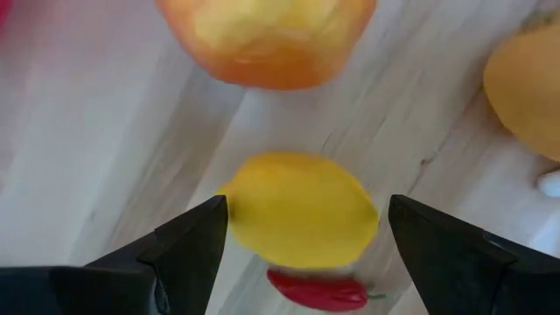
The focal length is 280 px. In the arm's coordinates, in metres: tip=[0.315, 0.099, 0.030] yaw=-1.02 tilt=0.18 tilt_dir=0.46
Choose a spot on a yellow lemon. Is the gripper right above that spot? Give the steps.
Yellow lemon: pixel (302, 208)
Where the gripper would land: (308, 210)
Error right in the picture: about -0.003 m
Error up in the picture: about 0.002 m
Picture right, in the arm's axes = (cos(yaw), sin(yaw)) = (cos(-1.02), sin(-1.02)) = (0.523, -0.852)
Picture up, in the arm's axes = (-sin(yaw), cos(yaw)) = (0.852, 0.523)
Move = error right * picture right + error up * picture up = -0.003 * (0.523, -0.852) + 0.002 * (0.852, 0.523) = (0.000, 0.004) m
Target = tip + move = (0.315, 0.099) + (0.000, 0.004) = (0.315, 0.103) m
Distance to move = sqrt(0.000^2 + 0.004^2) = 0.004 m
Lined up (within 0.02 m)? 0.004 < 0.02, so yes
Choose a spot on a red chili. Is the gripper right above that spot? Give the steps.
Red chili: pixel (319, 291)
Where the gripper would land: (308, 210)
Error right in the picture: about 0.011 m
Error up in the picture: about -0.059 m
Picture right, in the arm's axes = (cos(yaw), sin(yaw)) = (cos(-1.02), sin(-1.02)) = (0.523, -0.852)
Picture up, in the arm's axes = (-sin(yaw), cos(yaw)) = (0.852, 0.523)
Move = error right * picture right + error up * picture up = 0.011 * (0.523, -0.852) + (-0.059) * (0.852, 0.523) = (-0.045, -0.040) m
Target = tip + move = (0.315, 0.099) + (-0.045, -0.040) = (0.270, 0.059) m
Distance to move = sqrt((-0.045)^2 + (-0.040)^2) = 0.060 m
Lined up (within 0.02 m)? 0.060 >= 0.02, so no
